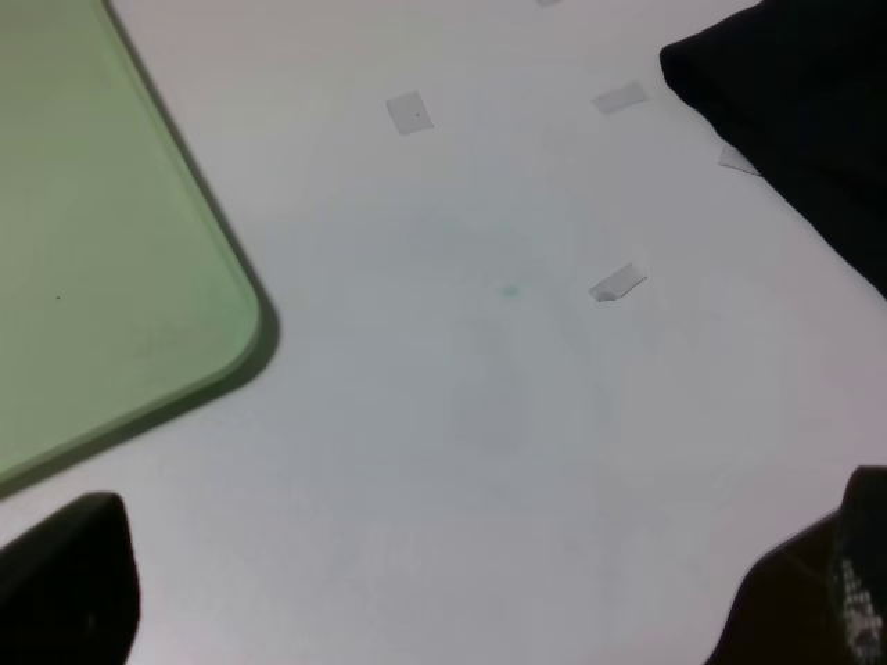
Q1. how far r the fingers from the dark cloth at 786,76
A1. 42.1 cm

